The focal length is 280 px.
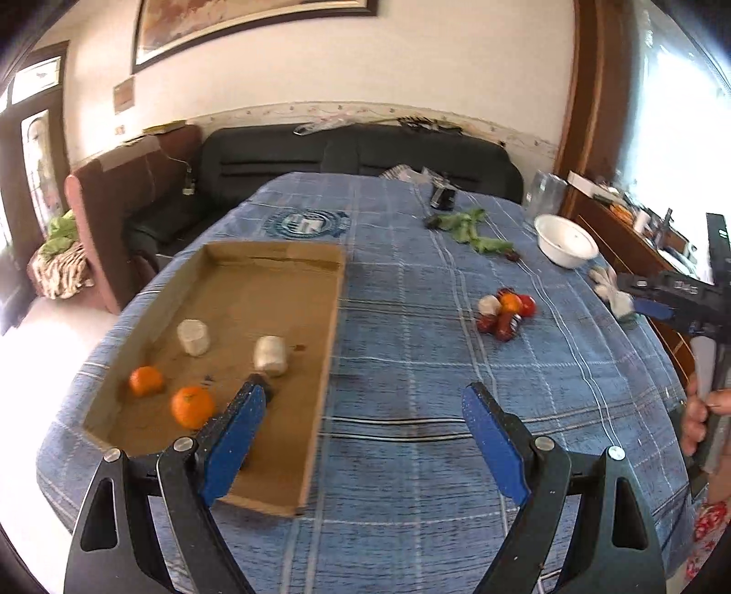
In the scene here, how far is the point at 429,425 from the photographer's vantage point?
8.59 inches

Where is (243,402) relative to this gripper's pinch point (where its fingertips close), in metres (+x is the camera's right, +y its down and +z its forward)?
(-0.045, 0.000, -0.037)

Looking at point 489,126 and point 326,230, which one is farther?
point 489,126

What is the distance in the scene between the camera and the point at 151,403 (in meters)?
0.194

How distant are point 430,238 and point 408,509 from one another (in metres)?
0.420

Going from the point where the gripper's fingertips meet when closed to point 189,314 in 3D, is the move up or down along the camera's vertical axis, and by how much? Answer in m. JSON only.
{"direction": "up", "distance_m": 0.027}

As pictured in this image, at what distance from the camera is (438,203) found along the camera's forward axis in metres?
0.576

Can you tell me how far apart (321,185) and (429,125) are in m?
1.041

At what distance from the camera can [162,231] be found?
1.082m

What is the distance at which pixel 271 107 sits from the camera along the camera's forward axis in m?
1.322

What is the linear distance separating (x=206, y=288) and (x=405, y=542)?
0.351 meters

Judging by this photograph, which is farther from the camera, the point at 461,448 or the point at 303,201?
the point at 303,201

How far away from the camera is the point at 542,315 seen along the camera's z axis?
340 mm

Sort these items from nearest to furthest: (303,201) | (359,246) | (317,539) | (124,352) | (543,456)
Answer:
1. (543,456)
2. (317,539)
3. (124,352)
4. (359,246)
5. (303,201)

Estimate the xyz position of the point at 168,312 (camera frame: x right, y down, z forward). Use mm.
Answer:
(-231, 6, 274)

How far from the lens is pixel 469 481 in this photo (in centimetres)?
17.9

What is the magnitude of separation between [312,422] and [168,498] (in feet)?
0.567

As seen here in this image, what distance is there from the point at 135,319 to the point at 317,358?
0.795 ft

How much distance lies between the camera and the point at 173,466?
0.056 meters

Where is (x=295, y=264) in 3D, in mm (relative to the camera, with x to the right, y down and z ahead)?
(-91, -57, 364)

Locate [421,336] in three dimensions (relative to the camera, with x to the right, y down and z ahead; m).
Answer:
(0.062, 0.031, 0.299)

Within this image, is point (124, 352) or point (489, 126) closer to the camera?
point (124, 352)

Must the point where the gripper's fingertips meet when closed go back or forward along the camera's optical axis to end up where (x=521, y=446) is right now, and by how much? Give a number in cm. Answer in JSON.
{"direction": "back", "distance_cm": 6.3}

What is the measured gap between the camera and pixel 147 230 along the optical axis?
1036 millimetres

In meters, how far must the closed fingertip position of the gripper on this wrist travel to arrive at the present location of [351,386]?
0.120

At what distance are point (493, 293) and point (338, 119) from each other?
132.6cm

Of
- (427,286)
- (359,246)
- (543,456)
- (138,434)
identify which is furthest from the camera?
(359,246)
